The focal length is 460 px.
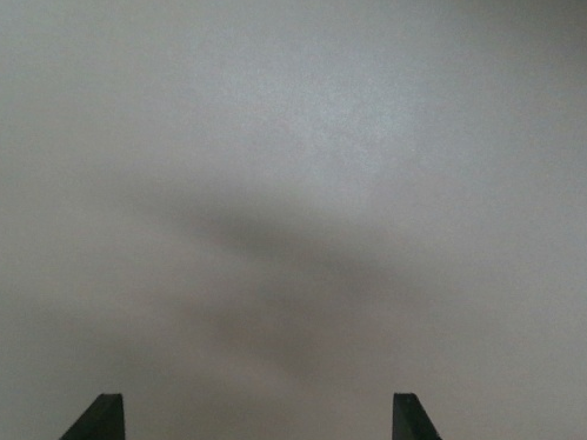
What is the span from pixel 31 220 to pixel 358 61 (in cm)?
31.1

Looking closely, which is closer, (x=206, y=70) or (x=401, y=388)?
(x=206, y=70)

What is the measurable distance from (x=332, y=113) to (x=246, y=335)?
0.204 meters

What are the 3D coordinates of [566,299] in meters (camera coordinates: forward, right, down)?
(0.385, 0.231, 0.067)

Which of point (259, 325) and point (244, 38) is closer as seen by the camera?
point (244, 38)

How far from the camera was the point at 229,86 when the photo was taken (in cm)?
37.5

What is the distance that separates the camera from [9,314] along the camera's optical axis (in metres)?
0.406

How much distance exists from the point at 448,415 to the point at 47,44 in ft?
1.541

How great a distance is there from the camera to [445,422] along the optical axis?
0.402m

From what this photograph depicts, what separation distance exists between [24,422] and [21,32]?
35.1 cm

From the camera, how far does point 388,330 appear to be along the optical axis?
394mm

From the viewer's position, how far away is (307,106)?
14.75 inches

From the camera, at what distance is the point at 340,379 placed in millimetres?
401

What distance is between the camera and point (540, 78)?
0.365 metres

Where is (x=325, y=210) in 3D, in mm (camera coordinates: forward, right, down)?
(384, 27, -8)

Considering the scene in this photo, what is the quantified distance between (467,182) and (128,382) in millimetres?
345

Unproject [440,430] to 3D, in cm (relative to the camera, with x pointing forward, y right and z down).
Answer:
(40.3, 13.2, 18.8)

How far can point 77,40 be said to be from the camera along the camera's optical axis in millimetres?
375

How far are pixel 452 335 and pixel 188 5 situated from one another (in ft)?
1.158

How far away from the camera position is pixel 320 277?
391 mm

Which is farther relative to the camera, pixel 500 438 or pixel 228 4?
pixel 500 438
